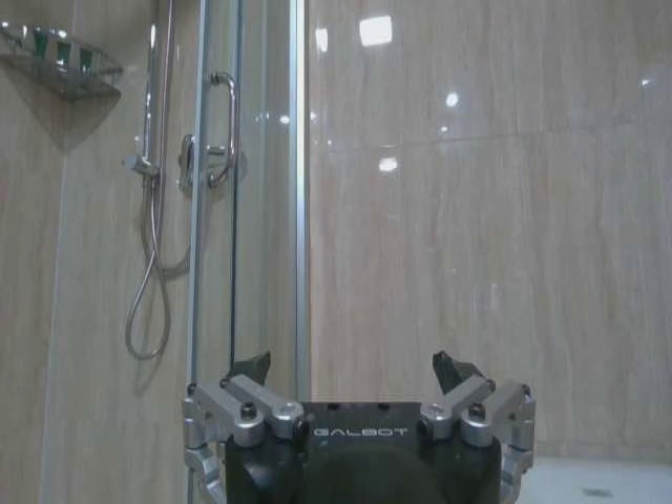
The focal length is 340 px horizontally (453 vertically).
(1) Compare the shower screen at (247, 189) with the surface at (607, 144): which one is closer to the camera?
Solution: The shower screen at (247, 189).
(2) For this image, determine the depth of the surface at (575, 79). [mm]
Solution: Approx. 903 mm.
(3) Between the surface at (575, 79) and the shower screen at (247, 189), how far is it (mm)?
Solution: Approx. 890 mm.
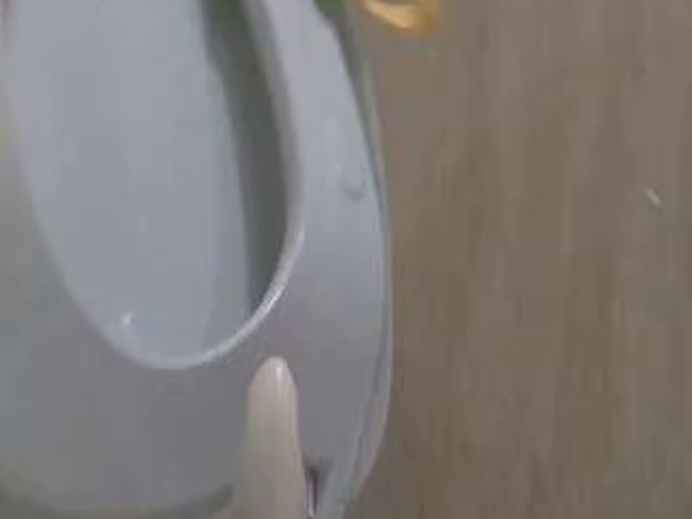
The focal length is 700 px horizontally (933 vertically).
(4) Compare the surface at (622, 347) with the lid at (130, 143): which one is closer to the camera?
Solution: The lid at (130, 143).
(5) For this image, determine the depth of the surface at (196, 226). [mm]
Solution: Approx. 480 mm.
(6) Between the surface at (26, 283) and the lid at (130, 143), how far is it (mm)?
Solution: Approx. 156 mm.
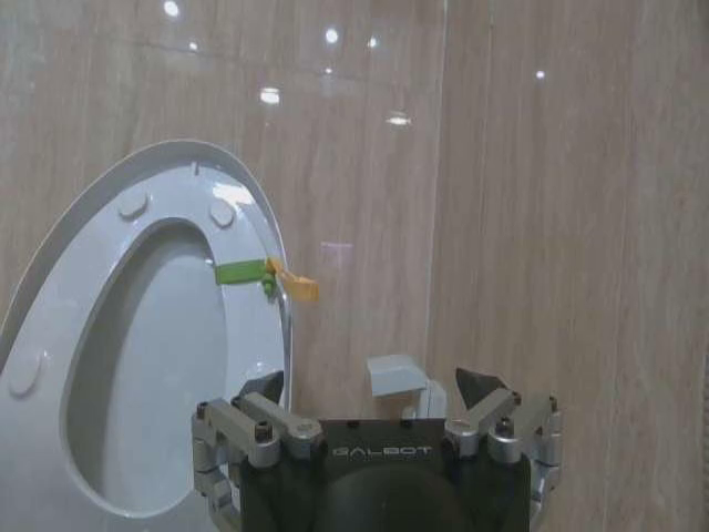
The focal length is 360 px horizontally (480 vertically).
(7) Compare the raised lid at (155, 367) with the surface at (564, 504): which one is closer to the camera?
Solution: The surface at (564, 504).
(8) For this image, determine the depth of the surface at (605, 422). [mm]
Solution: Approx. 329 mm.
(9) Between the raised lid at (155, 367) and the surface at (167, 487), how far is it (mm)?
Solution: Approx. 130 mm.
